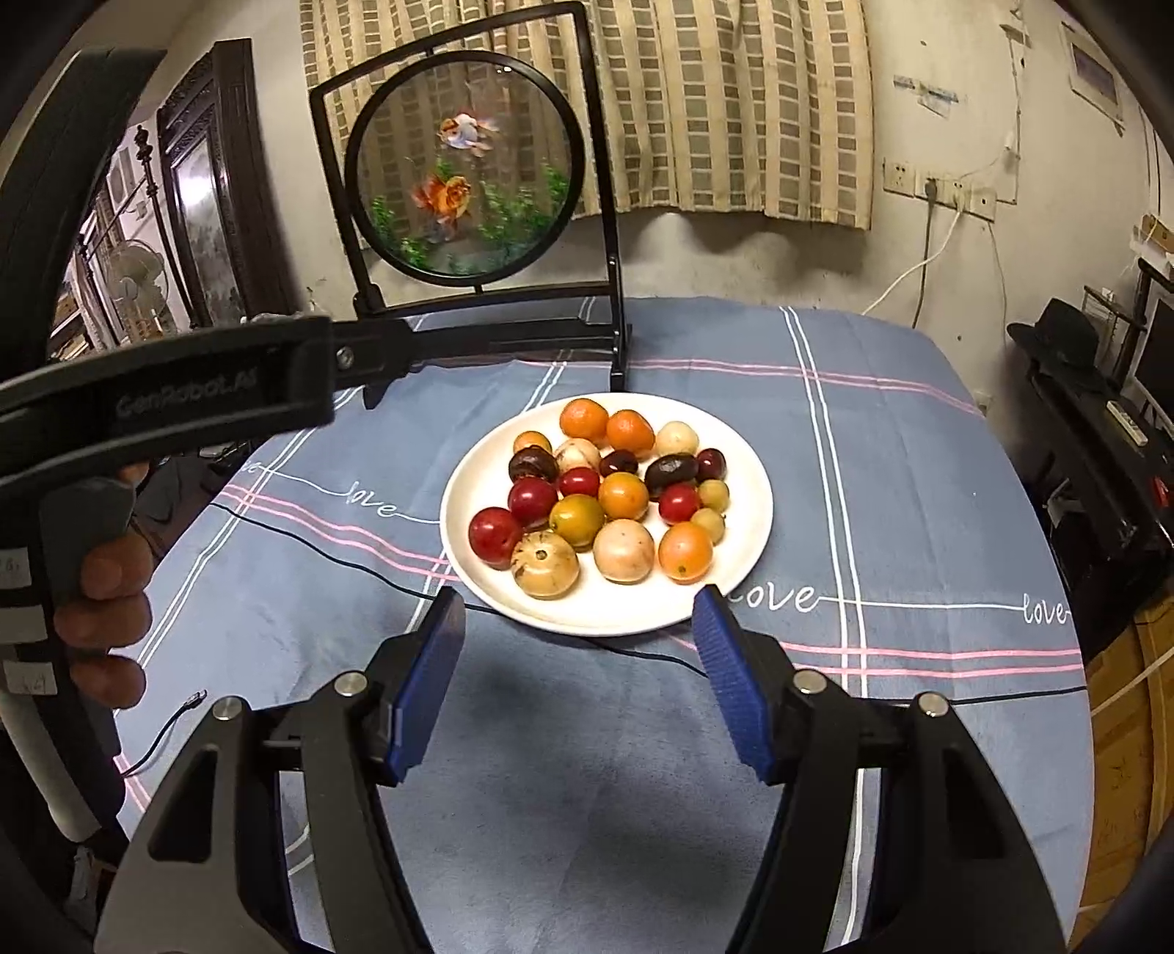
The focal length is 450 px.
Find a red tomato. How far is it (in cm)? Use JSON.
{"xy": [495, 531], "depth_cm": 30.7}
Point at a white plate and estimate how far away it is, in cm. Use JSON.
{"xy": [601, 607], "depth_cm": 29.4}
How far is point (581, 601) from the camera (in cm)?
29.9
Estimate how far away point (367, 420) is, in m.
0.53
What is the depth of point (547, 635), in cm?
28.8
